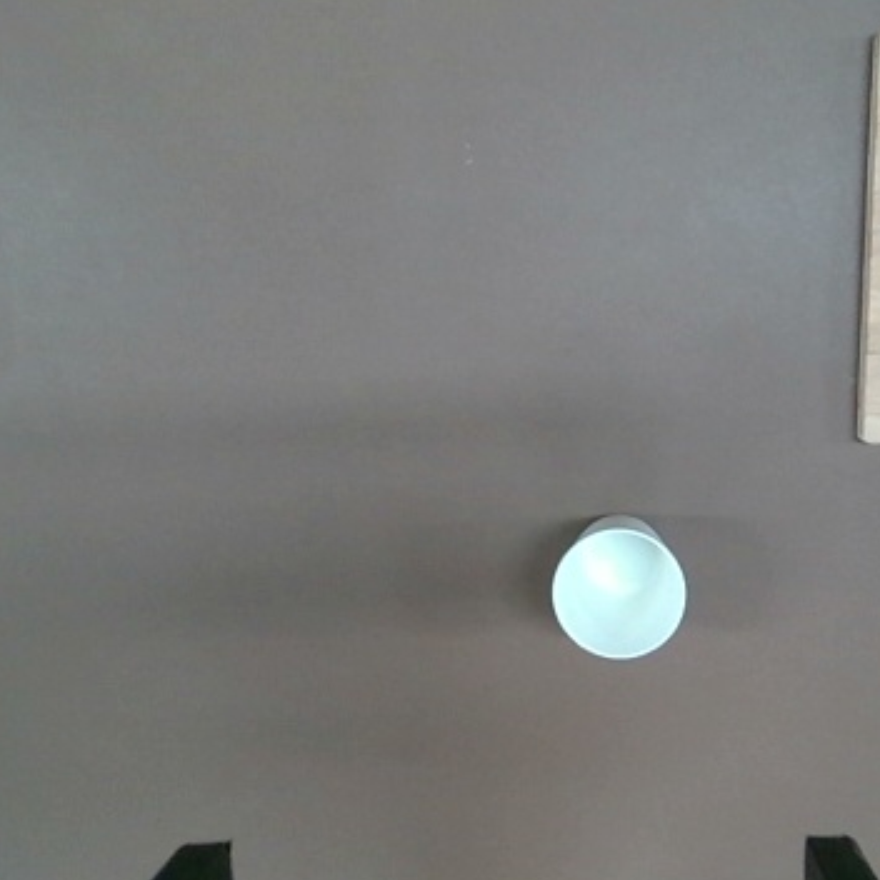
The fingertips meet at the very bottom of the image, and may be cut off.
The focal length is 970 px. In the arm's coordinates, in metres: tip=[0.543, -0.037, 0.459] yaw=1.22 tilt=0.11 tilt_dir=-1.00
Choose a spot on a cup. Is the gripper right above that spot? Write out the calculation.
Cup: pixel (618, 591)
Spot straight below the gripper: (607, 447)
Gap right in the image ≈ 0.008 m
Gap up in the image ≈ -0.085 m
Image right, in the arm's axes = (cos(yaw), sin(yaw)) = (cos(1.22), sin(1.22)) = (0.344, 0.939)
Image up, in the arm's axes = (-sin(yaw), cos(yaw)) = (-0.939, 0.344)
Move = gap right × image right + gap up × image up = 0.008 × (0.344, 0.939) + (-0.085) × (-0.939, 0.344) = (0.083, -0.022) m
Goal = tip + move = (0.543, -0.037) + (0.083, -0.022) = (0.626, -0.059) m
Length of the move = √(0.083² + (-0.022)²) = 0.086 m
Lined up (within 0.02 m)? 0.086 ≥ 0.02, so no
